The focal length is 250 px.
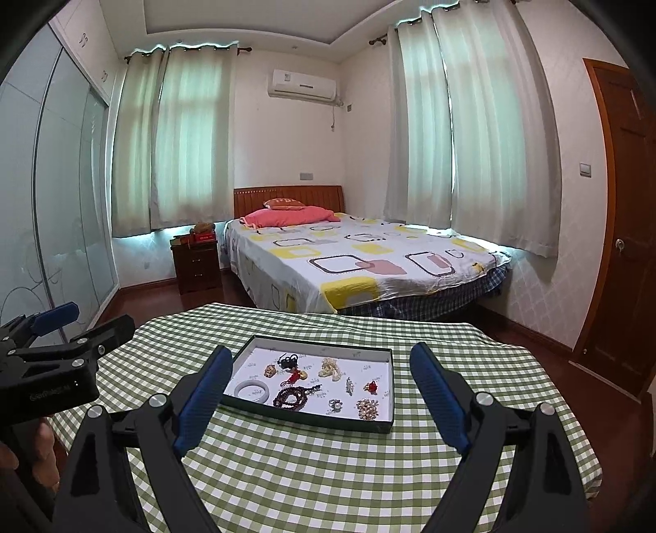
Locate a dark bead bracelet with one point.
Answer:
[292, 397]

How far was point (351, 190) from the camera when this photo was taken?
294.4cm

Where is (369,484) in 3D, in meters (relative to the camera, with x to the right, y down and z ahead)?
(0.070, 0.284, 0.263)

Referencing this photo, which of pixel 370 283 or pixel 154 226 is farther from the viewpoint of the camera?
pixel 154 226

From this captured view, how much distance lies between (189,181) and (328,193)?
166.7 cm

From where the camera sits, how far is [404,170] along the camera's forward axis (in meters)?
2.073

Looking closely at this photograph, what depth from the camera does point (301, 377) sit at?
1.617 ft

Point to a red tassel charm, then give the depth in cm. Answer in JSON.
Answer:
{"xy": [293, 376], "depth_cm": 49.4}

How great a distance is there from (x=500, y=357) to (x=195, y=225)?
8.078 ft

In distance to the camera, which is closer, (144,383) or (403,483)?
(403,483)

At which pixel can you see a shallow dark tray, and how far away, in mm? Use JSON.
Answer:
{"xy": [304, 417], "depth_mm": 368}

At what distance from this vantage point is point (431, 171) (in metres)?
1.774

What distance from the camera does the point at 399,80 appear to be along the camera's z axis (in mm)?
1717

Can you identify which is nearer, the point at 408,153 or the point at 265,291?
the point at 265,291

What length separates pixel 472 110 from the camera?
1265 millimetres

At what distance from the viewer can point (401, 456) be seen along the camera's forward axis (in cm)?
30.3

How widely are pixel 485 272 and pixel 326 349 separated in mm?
1193

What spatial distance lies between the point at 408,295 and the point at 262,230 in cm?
145.8

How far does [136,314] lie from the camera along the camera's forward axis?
1.757m

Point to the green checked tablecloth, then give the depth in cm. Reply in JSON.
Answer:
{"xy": [328, 472], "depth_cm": 28.8}

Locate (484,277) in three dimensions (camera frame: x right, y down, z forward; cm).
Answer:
(97.8, -2.4, 125.6)

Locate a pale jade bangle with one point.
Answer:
(252,390)
